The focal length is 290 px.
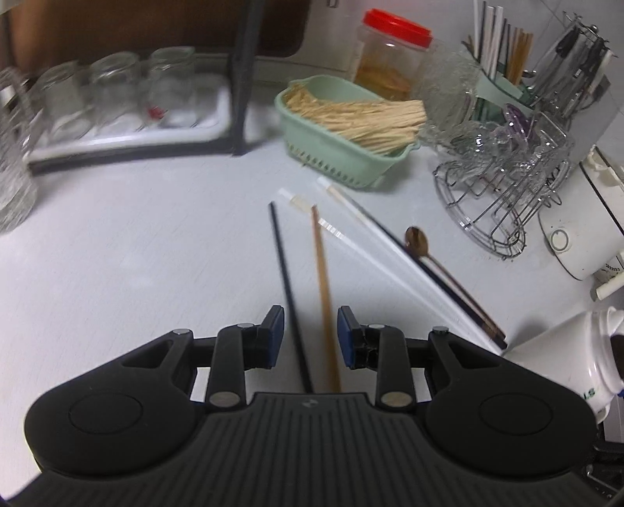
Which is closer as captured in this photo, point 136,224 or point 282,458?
point 282,458

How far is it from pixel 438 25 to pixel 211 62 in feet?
1.118

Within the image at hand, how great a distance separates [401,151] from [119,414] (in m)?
0.293

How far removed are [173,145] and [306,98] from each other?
142mm

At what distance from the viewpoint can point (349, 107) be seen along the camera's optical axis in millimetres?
266

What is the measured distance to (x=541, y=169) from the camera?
309mm

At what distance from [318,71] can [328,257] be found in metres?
0.304

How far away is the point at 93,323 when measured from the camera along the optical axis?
15.7 cm

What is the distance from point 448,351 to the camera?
0.267 feet

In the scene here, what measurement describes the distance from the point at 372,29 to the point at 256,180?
22.9cm

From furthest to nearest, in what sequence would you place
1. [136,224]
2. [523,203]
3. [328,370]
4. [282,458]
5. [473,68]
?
[523,203]
[473,68]
[136,224]
[328,370]
[282,458]

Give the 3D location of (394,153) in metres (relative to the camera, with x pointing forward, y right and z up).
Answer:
(0.276, 0.084, 0.093)

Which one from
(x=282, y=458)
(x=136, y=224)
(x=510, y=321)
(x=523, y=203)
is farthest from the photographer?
(x=523, y=203)

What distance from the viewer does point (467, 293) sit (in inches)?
10.19

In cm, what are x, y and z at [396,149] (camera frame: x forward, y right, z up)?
(27.2, 8.4, 9.5)

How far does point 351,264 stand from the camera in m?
0.242

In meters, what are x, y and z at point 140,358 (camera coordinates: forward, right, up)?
(0.073, -0.052, -0.035)

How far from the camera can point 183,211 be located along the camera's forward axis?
0.753 ft

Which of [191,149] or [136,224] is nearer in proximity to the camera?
[136,224]

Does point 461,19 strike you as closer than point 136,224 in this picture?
No

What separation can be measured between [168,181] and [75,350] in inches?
6.66

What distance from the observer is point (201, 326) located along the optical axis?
18.2 cm

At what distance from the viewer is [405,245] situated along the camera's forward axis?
27.0cm
